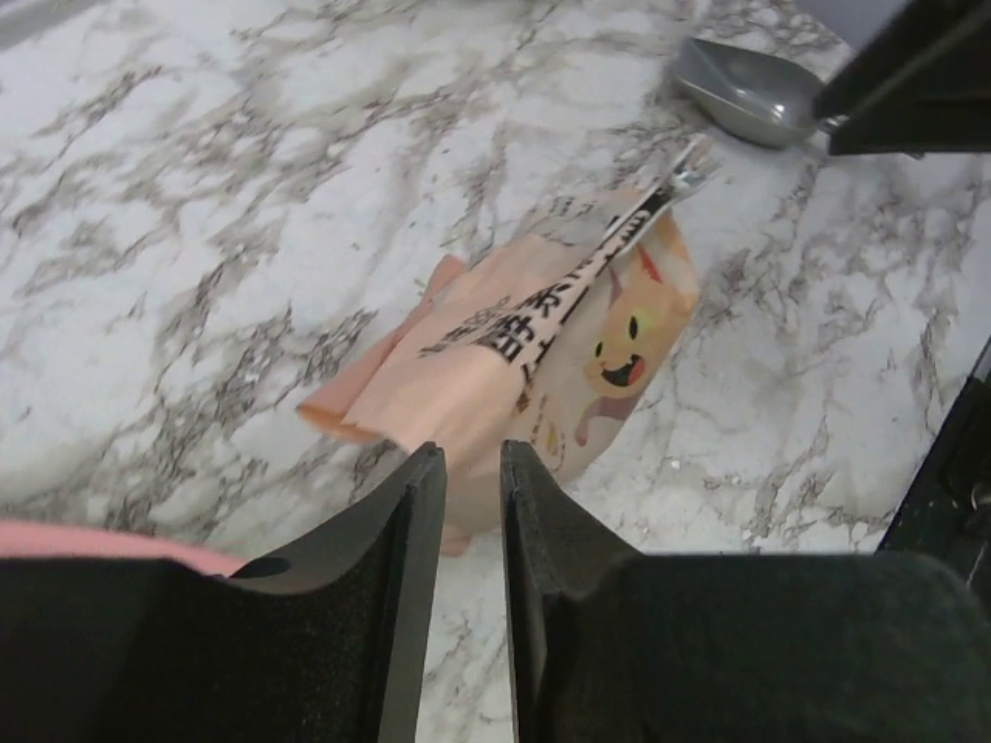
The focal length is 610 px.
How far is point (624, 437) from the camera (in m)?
0.423
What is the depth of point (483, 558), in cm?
37.9
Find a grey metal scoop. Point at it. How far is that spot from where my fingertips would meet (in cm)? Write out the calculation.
Where the fingertips would meet: at (471, 455), depth ≈ 14.9 cm
Grey metal scoop: at (759, 96), depth ≈ 53.3 cm
Forward = object depth - fingertip depth = 53.3 - 14.9 = 38.4 cm
Right of the fingertips ≈ 23.6 cm
Down from the fingertips ≈ -26.9 cm
Straight-line distance = √(forward² + right² + down²) = √(38.4² + 23.6² + (-26.9)²) = 52.5 cm
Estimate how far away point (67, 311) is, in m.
0.379
